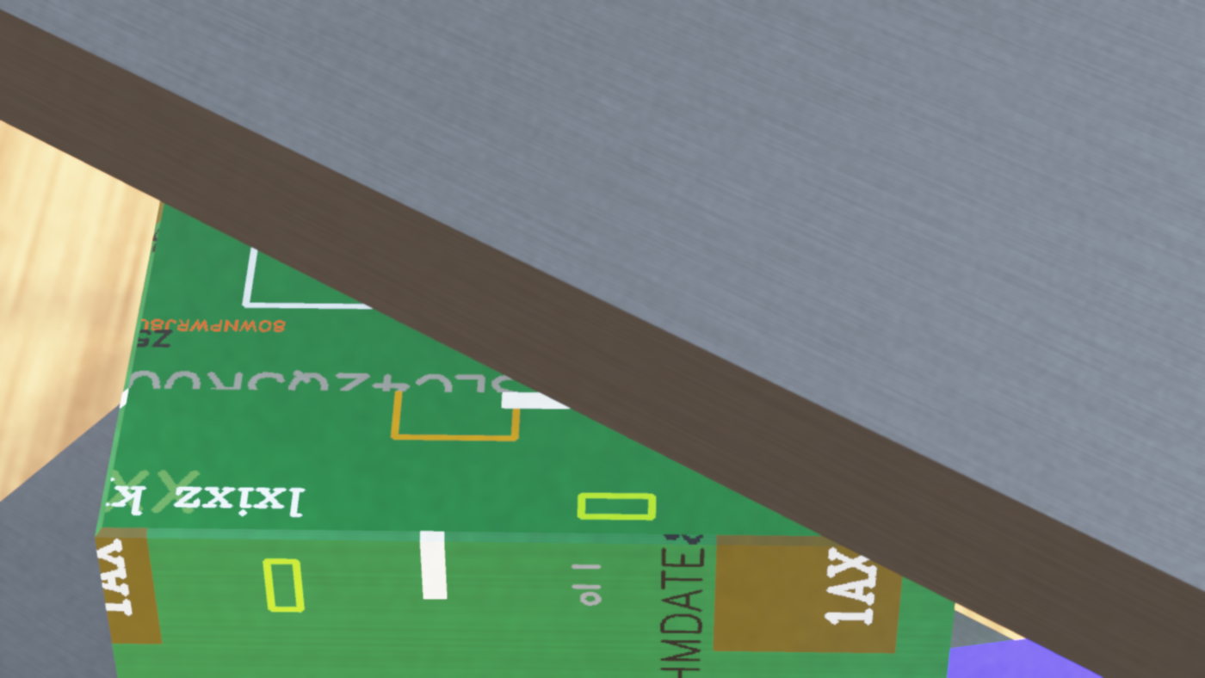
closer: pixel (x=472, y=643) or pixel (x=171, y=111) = Pixel (x=171, y=111)
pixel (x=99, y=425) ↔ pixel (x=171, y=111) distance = 13.9 in
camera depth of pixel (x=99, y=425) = 23.9 in
